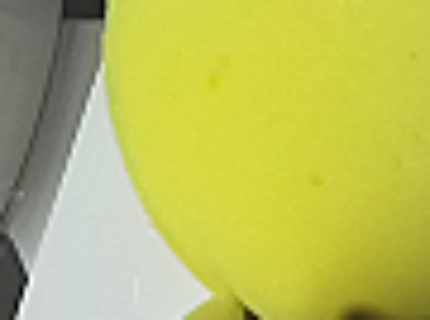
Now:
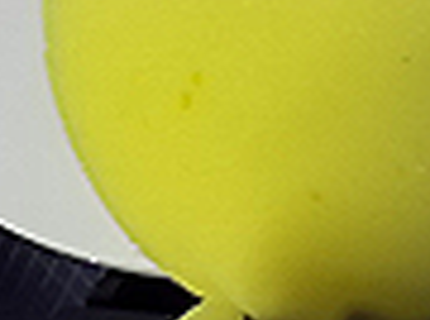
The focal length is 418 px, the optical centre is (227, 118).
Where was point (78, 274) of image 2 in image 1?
out of view
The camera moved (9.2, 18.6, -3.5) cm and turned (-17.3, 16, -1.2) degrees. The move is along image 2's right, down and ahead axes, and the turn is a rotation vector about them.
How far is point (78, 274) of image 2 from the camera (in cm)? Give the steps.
Match in image 1: out of view, so can't triangulate
Depth ≈ 82.9 cm
